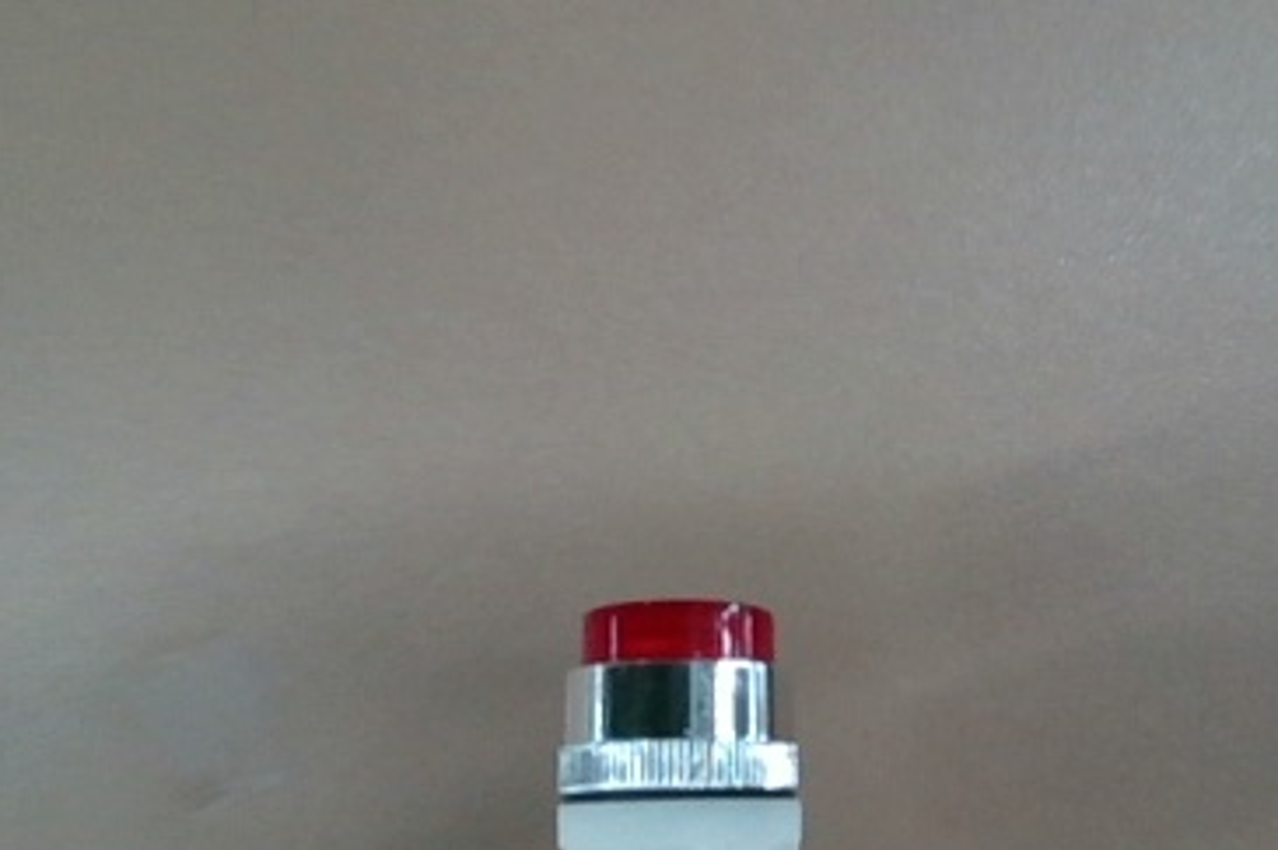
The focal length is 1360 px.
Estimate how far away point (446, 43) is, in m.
0.238
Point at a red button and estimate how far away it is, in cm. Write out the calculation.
Position in the image: (674, 627)
Edge pixels: (585, 632), (771, 628)
Apparent span = sqrt((771 - 585)^2 + (632 - 628)^2) = 186 px
Real span: about 2.2 cm
Distance from the camera = focal length * real span / apparent span = 1360 * 2.2 / 186 = 16.1 cm
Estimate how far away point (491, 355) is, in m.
0.243
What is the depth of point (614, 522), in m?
0.245
